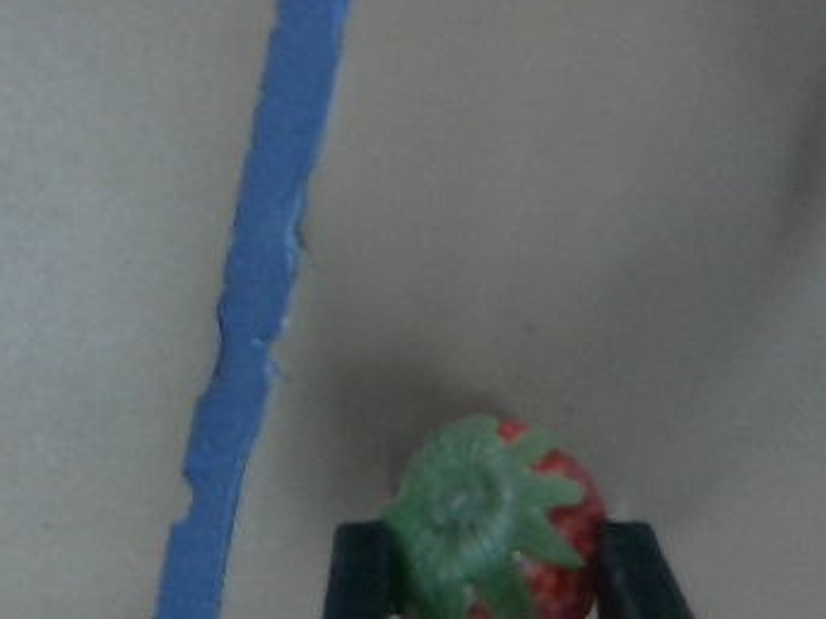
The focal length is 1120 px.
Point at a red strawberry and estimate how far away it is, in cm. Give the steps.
Position in the image: (492, 519)
Opposite edges: (387, 526), (595, 551)
Size in the image = √((595 - 387)² + (551 - 526)²) = 209 px
True size ≈ 2.8 cm
Distance from the camera = focal length · true size / size in the image = 1120 · 2.8 / 209 = 15.0 cm
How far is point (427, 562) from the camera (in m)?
0.14
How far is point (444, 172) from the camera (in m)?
0.16
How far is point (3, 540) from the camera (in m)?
0.16
